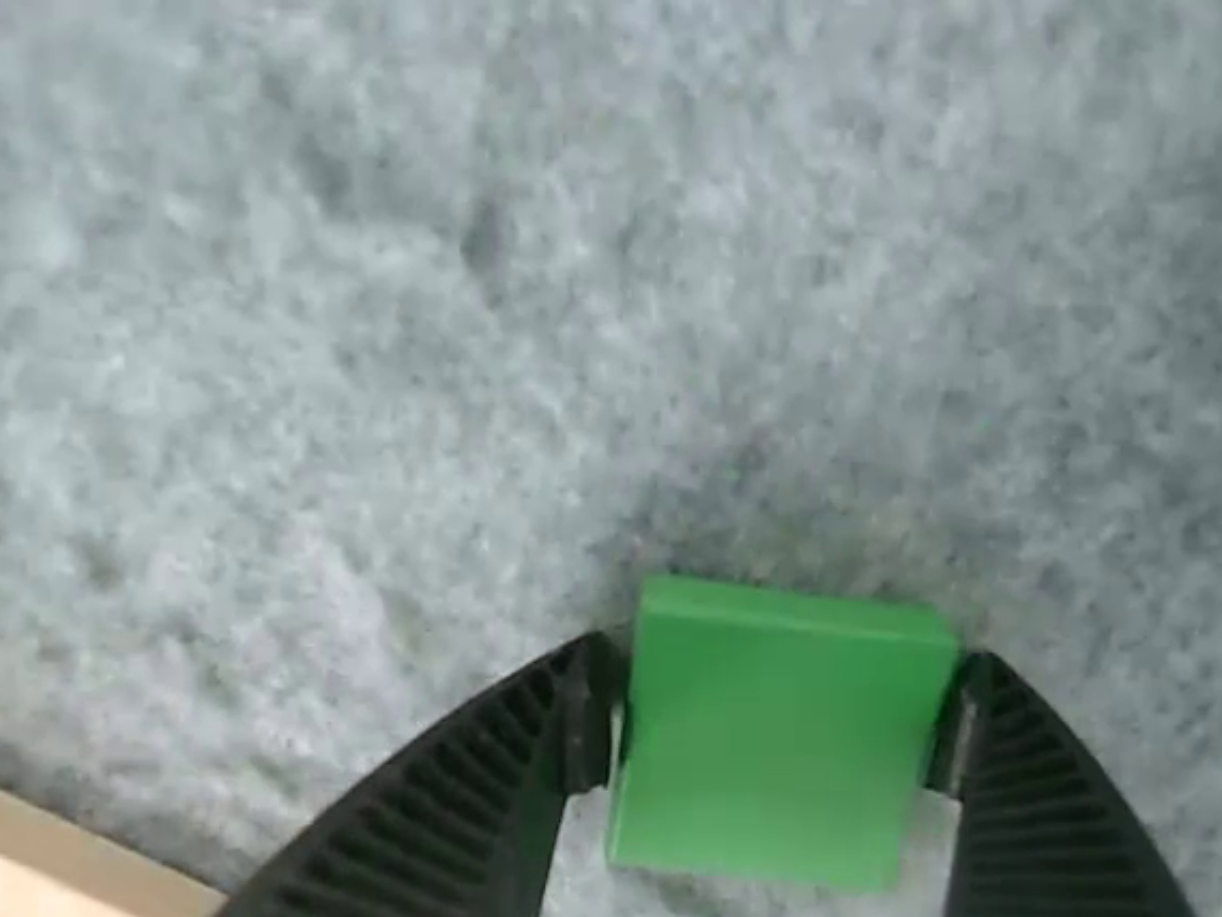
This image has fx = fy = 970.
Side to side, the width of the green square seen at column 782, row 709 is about 3.6 centimetres.
